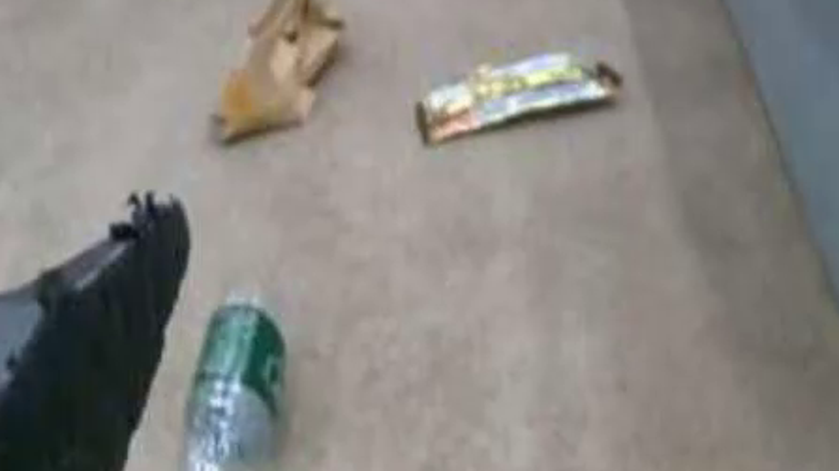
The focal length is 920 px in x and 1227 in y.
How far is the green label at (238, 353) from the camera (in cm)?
60.2
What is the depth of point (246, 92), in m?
0.893
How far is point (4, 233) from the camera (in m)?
0.800
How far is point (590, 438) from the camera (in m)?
0.649
